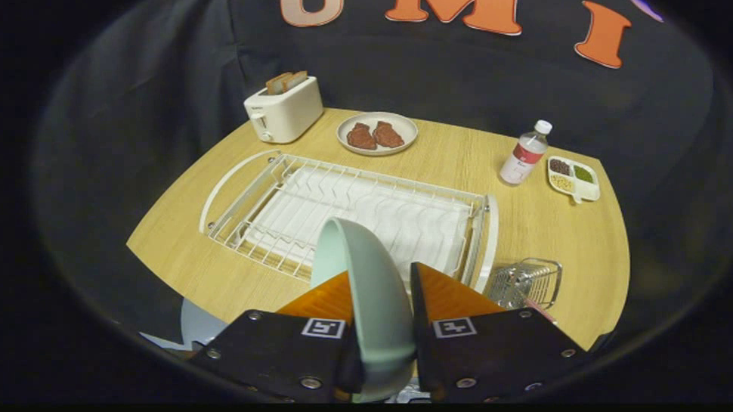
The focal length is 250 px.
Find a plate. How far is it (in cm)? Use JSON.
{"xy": [403, 125], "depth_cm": 63.0}
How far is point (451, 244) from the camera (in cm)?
40.0
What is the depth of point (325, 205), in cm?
46.6
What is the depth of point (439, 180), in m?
0.522
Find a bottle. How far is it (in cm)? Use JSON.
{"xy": [530, 148], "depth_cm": 40.7}
